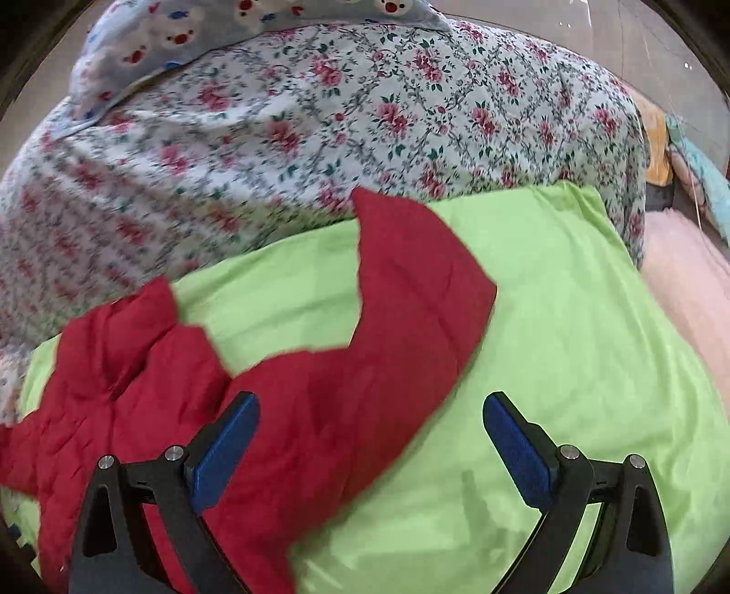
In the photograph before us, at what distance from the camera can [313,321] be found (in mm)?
285

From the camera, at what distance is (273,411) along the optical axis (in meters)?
0.190

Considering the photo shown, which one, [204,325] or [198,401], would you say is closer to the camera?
[198,401]

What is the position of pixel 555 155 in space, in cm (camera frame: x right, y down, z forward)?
(33.8, -28.6, 36.8)

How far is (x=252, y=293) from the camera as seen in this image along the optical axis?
1.075 ft

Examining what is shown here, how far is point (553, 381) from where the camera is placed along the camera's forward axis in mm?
202

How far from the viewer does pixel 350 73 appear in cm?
26.9

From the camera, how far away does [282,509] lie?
0.140 meters

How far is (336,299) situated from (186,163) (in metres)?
0.264

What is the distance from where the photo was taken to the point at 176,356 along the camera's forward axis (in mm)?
229

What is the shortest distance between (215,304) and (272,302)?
0.095m

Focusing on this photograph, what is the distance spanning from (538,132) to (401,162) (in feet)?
0.903

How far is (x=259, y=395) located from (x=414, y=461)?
0.128 metres

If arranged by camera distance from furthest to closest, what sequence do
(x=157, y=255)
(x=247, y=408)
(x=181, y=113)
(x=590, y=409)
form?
(x=157, y=255)
(x=181, y=113)
(x=590, y=409)
(x=247, y=408)

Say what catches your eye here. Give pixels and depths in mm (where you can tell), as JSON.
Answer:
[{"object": "pink blanket", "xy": [685, 283]}, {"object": "blue bear-print cloth", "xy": [219, 32]}, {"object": "green sheet", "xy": [570, 343], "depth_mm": 220}]

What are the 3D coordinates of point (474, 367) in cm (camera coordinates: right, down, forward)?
(9.1, 4.8, 22.9)

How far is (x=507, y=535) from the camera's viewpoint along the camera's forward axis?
0.135 m

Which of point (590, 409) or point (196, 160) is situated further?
point (196, 160)
